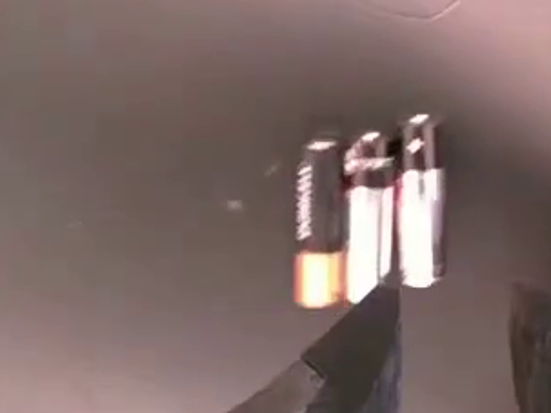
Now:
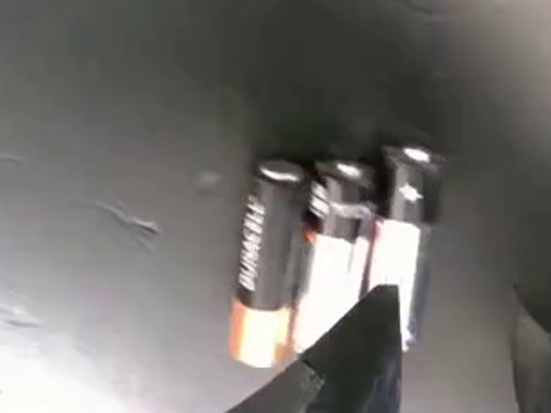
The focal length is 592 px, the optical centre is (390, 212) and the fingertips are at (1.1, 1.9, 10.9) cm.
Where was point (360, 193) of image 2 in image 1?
[381, 148]
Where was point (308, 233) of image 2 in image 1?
[345, 189]
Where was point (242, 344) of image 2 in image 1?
[303, 286]
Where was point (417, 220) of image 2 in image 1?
[431, 166]
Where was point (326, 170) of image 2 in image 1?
[353, 138]
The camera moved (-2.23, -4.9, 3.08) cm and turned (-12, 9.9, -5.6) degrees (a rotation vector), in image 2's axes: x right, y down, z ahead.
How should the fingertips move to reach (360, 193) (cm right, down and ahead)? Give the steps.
In image 1: (381, 148)
Lens distortion: small
Without the rotation = (381, 148) rotated by (12, -9.9, 5.6) degrees = (287, 9)
Disparity in y = 9 - 193 = -184 px
Pixels from centre = 9 - 212 = -203 px
Depth = (focal length * move down - pixels from centre * move ahead) / disparity = (592 * (-4.9) - (-203) * 3.08) / (-184) = (-2900.8 - (-625.24)) / (-184) = -2275.56 / (-184) = 12.4 cm
Right of the camera = (x - centre x) * depth / focal length = (360 - 390) * 12.4 / 592 = -0.6 cm
Down from the camera = (y - centre y) * depth / focal length = (193 - 212) * 12.4 / 592 = -0.4 cm
From the fingertips = (right, down, depth) - fingertips = (-0.6, -0.4, 12.4) - (1.1, 1.9, 10.9) = (-1.7, -2.3, 1.5) cm
Between the fingers? no
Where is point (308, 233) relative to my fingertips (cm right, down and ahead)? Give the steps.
In image 1: (345, 189)
Lens distortion: small
Without the rotation = (345, 189) rotated by (12, -9.9, 5.6) degrees = (245, 49)
Disparity in y = 49 - 233 = -184 px
Pixels from centre = 49 - 212 = -163 px
Depth = (focal length * move down - pixels from centre * move ahead) / disparity = (592 * (-4.9) - (-163) * 3.08) / (-184) = (-2900.8 - (-502.04)) / (-184) = -2398.76 / (-184) = 13.0 cm
Right of the camera = (x - centre x) * depth / focal length = (308 - 390) * 13.0 / 592 = -1.8 cm
Down from the camera = (y - centre y) * depth / focal length = (233 - 212) * 13.0 / 592 = 0.5 cm
From the fingertips = (right, down, depth) - fingertips = (-1.8, 0.5, 13.0) - (1.1, 1.9, 10.9) = (-2.9, -1.4, 2.1) cm
Between the fingers? no
